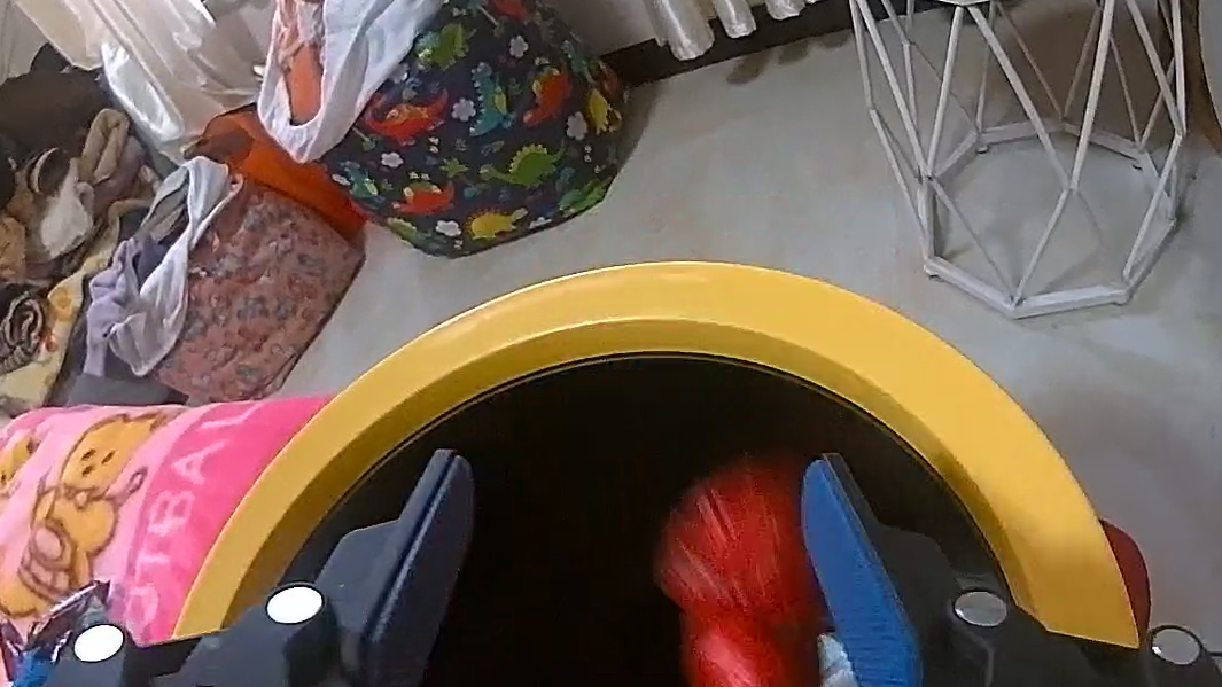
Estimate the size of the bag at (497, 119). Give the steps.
True size ~ 49.9 cm
Edge pixels: (420, 249), (560, 17)
Apparent size = sqrt((560 - 420)**2 + (249 - 17)**2) = 271 px
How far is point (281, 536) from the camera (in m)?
0.213
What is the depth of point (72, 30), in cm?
136.9
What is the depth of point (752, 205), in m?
1.065
